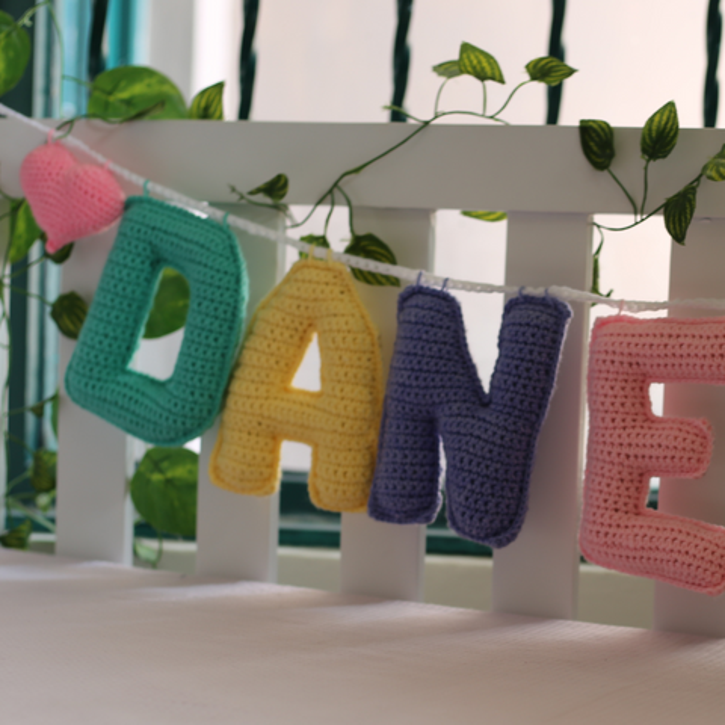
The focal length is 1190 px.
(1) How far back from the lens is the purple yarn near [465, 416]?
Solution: Roughly 0.704 meters from the viewpoint.
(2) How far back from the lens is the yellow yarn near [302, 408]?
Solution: Roughly 0.742 meters from the viewpoint.
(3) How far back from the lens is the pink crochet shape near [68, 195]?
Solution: Roughly 0.776 meters from the viewpoint.
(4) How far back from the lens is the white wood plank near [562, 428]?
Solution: Roughly 0.740 meters from the viewpoint.
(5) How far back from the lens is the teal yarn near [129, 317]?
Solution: Roughly 0.771 meters from the viewpoint.
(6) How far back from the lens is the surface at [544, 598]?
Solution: Roughly 0.751 meters from the viewpoint.
